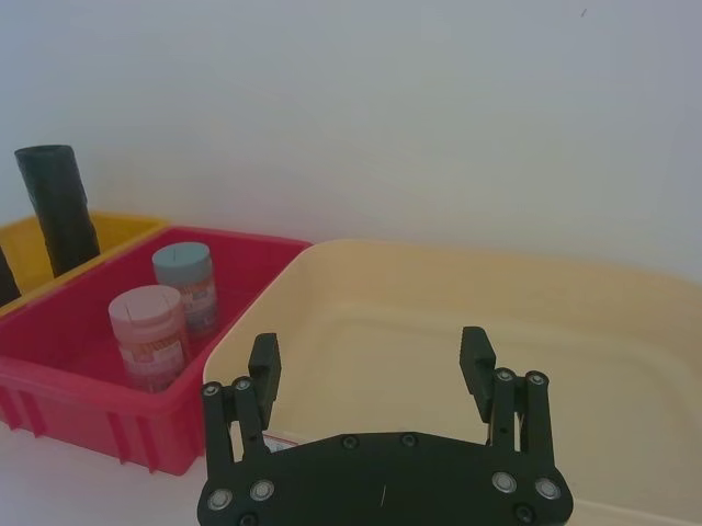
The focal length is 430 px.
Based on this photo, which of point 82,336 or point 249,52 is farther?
point 249,52

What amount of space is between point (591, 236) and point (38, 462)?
46.9 cm

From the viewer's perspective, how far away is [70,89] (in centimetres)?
48.9

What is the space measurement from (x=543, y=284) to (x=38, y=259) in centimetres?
53.7

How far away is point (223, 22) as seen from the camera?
1.342 ft

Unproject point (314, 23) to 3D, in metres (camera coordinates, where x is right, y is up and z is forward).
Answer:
(-0.035, 0.216, 0.385)

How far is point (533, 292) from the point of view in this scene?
39.4 centimetres

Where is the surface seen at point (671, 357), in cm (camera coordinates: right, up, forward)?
(26.9, -8.0, 35.9)

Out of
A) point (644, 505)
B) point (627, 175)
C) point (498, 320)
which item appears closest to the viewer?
point (644, 505)

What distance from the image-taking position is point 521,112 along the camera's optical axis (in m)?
0.366

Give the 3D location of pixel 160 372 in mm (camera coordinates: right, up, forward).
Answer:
(-139, -79, 311)

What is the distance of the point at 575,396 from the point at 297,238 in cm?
30.9

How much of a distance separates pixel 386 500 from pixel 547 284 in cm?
33.5

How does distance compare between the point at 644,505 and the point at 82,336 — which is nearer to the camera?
the point at 644,505

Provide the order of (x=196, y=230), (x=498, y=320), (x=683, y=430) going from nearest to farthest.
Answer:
(x=683, y=430), (x=498, y=320), (x=196, y=230)

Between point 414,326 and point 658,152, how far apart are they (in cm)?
25.4

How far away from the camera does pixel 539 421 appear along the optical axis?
0.437 ft

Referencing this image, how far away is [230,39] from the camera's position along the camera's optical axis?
414 millimetres

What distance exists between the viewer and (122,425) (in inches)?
10.28

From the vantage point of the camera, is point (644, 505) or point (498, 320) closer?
point (644, 505)

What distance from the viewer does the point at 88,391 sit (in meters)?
0.248

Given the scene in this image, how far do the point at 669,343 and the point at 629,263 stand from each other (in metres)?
0.075

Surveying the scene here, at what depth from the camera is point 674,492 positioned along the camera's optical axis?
26.8 centimetres
